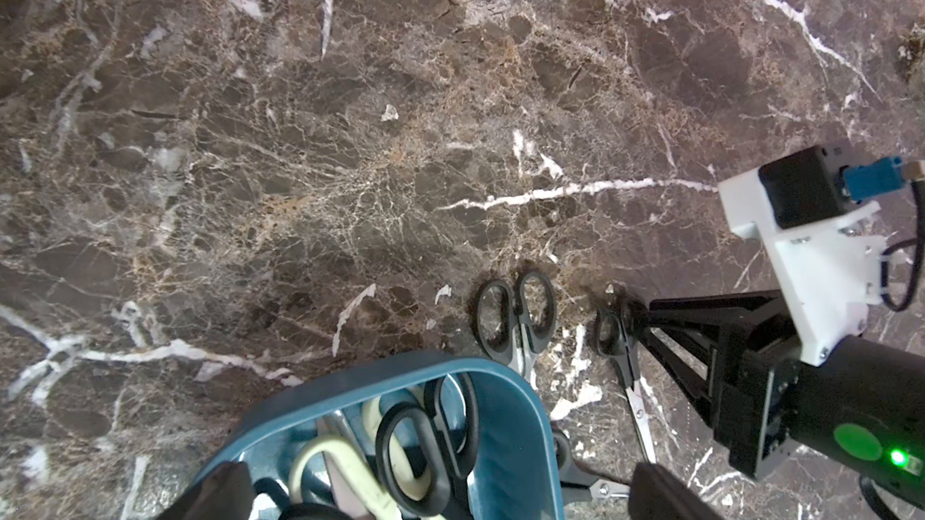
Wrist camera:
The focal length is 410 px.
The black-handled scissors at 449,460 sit 22 cm from the camera.
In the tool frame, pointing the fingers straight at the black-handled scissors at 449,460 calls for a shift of 1 cm to the right and 11 cm down.
